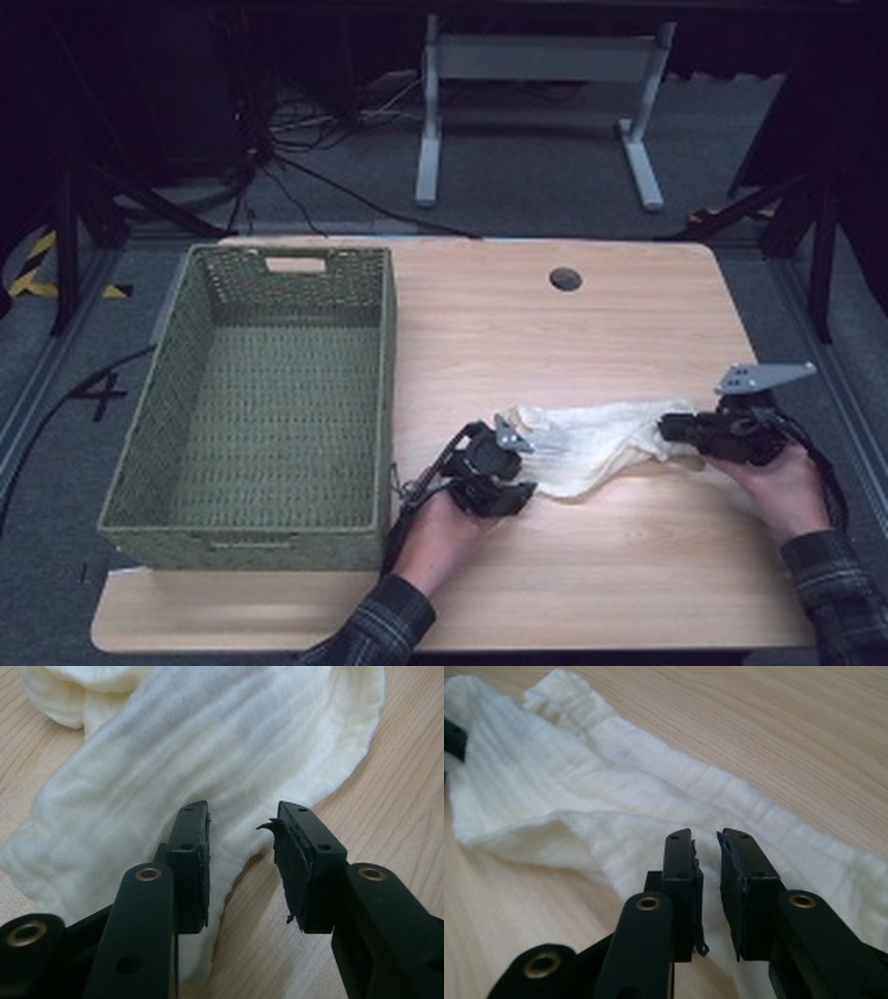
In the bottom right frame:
I'm trying to figure out how much farther back point 748,691 is than point 638,907. Any idea? A rough figure will do. 14 centimeters
Does point 455,945 lie beyond 10 centimeters of the camera? yes
What's the distance from my viewpoint to point 719,712? A rough figure will do. 20 centimeters
How much distance separates the camera from point 675,773? A rough figure will do. 18 centimeters
What is the distance between point 549,784 and point 675,773, measured point to point? A rough figure will do. 7 centimeters
From the camera, how far is point 566,741? A rough figure will do. 19 centimeters
Estimate how far from the lens point 549,784 is. A rough figure will do. 18 centimeters
